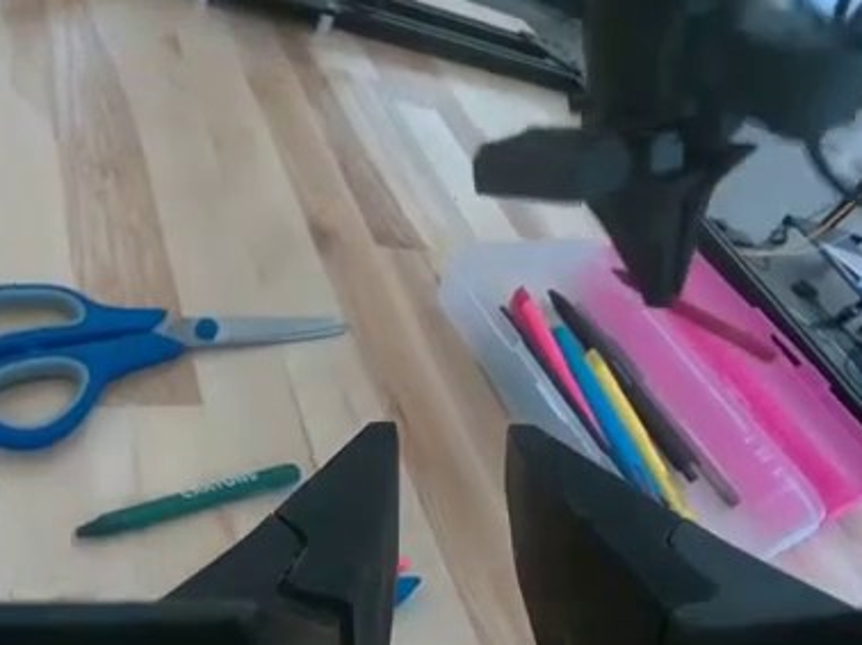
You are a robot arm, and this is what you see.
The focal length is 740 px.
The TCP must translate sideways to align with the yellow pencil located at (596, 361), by 11 centimetres to the right.
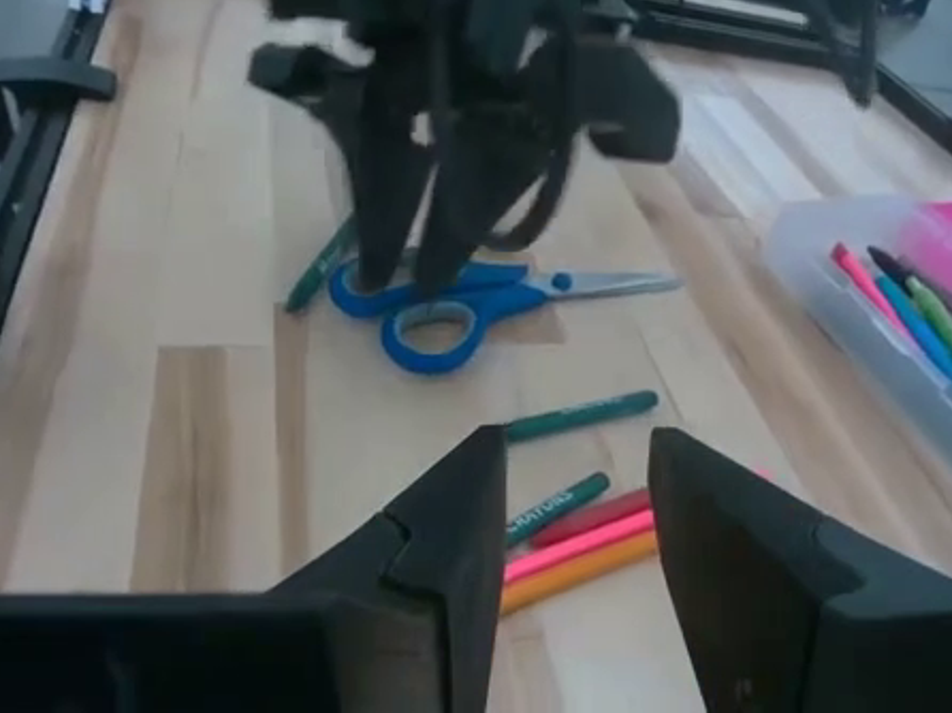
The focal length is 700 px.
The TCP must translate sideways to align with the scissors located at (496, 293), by 2 centimetres to the left.
